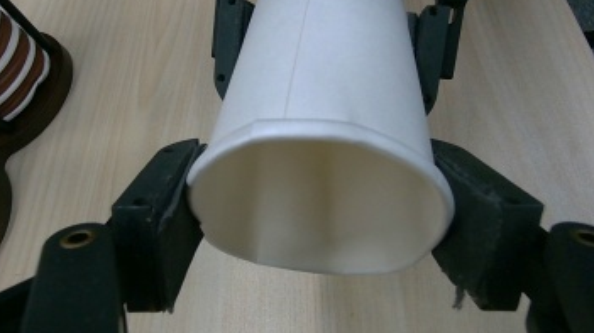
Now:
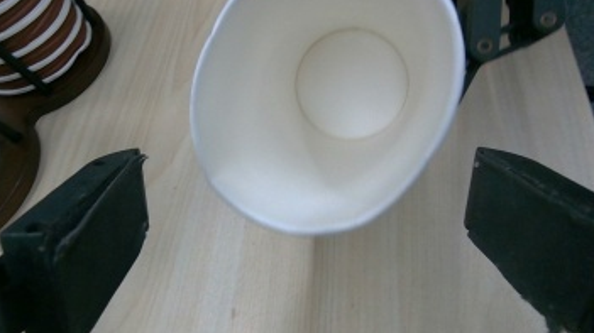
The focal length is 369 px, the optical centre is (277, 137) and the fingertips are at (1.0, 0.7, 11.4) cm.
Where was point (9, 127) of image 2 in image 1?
out of view
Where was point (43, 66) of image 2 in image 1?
[0, 104]
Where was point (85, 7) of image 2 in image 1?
[38, 35]
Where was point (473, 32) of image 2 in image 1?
out of view
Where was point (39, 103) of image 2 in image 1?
[4, 143]
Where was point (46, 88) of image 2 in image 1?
[9, 126]
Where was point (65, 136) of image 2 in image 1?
[35, 172]
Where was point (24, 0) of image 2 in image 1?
out of view
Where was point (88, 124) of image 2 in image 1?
[57, 156]
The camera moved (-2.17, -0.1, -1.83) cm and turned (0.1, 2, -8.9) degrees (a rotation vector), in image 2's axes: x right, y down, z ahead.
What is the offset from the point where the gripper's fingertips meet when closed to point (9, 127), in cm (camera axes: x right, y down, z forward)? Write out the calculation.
Same point in image 1: out of view, so can't triangulate
Depth ≈ 22.8 cm
Right of the camera ≈ -16.8 cm
Down from the camera ≈ -0.6 cm
Offset = (right, down, depth) - fingertips = (-16.8, -0.6, 22.8) - (1.0, 0.7, 11.4) = (-17.8, -1.3, 11.4) cm
Between the fingers? no
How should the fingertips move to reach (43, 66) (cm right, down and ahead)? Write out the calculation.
Same point in image 1: (0, 104)
Lens distortion: small
With the camera's turn undone = (0, 104) rotated by (-0.1, -2, 8.9) degrees = (-12, 59)
Disparity in x = -12 - 43 = -55 px
Pixels from centre = -12 - 277 = -289 px
Depth = (focal length × move right - pixels from centre × move ahead) / disparity = (369 × (-2.17) - (-289) × (-1.83)) / (-55) = (-800.73 - 528.87) / (-55) = -1329.6 / (-55) = 24.2 cm
Right of the camera ≈ -15.5 cm
Down from the camera ≈ -4.7 cm
Offset = (right, down, depth) - fingertips = (-15.5, -4.7, 24.2) - (1.0, 0.7, 11.4) = (-16.5, -5.4, 12.8) cm
Between the fingers? no
